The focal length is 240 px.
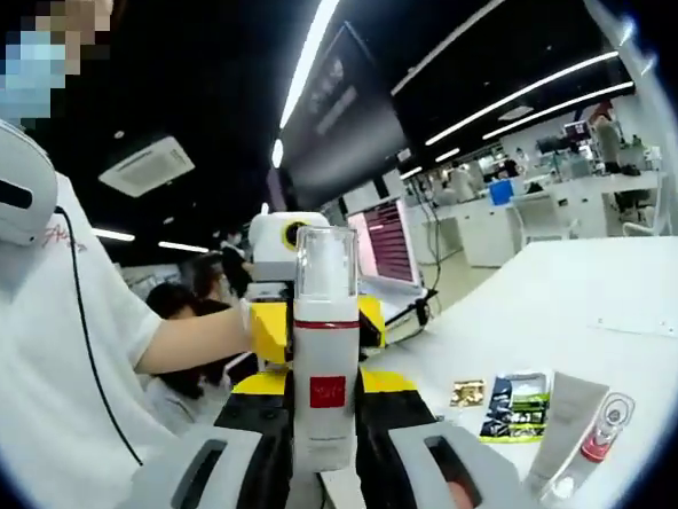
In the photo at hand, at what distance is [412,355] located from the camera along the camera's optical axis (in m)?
0.550

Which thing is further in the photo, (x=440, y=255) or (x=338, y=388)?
(x=440, y=255)

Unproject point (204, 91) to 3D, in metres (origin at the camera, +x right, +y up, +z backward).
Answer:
(-1.130, 1.433, -1.505)

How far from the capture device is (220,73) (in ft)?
4.629

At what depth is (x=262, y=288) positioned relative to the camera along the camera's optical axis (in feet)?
0.652

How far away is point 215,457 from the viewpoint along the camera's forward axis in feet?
0.139

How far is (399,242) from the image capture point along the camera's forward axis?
23.59 inches

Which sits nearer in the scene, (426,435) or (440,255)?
(426,435)

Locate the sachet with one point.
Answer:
(515, 406)

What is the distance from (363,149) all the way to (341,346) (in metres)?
0.478

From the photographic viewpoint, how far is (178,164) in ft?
7.269

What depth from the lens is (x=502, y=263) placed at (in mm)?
2304

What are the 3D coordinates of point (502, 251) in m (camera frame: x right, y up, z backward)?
(1.810, 0.047, -2.252)

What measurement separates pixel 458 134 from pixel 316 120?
5.897 m

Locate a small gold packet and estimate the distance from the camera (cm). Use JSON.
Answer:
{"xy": [465, 392], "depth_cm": 35.2}

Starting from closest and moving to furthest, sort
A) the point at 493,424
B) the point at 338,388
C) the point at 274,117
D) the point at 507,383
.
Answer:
the point at 338,388 < the point at 493,424 < the point at 507,383 < the point at 274,117

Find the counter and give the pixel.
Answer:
[604,295]

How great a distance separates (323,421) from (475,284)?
2.760 meters

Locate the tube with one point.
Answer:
[577, 427]

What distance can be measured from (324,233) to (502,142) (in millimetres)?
6481

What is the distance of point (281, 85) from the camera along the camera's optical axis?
6.203 ft
